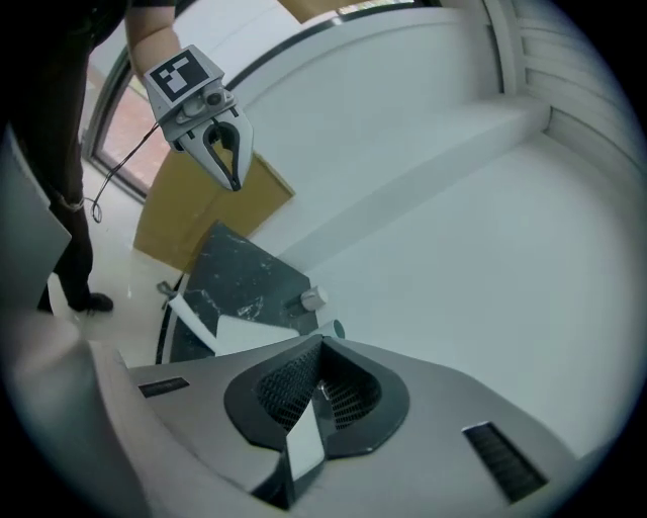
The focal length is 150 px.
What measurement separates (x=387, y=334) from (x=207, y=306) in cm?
59.9

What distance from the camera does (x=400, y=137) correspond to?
2.270ft

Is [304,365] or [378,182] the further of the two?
[378,182]

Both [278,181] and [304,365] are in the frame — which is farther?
[278,181]

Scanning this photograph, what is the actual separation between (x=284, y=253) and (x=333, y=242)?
0.828ft

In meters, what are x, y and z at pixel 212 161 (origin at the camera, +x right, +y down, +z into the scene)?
(-0.138, -0.120, 0.147)

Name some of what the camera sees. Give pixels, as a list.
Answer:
- brush handle (193,316)

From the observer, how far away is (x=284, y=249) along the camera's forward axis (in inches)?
29.59

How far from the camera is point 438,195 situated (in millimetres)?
650

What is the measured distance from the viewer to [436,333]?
437 mm

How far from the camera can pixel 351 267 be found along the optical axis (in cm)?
75.3

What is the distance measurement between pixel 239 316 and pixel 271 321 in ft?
0.412

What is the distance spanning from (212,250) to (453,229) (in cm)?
92.9

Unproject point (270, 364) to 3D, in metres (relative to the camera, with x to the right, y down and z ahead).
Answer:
(-0.026, 0.052, 0.063)

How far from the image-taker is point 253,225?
962 millimetres

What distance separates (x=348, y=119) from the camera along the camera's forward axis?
0.637 meters

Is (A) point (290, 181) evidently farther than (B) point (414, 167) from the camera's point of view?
Yes

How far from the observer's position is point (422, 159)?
55.8 cm
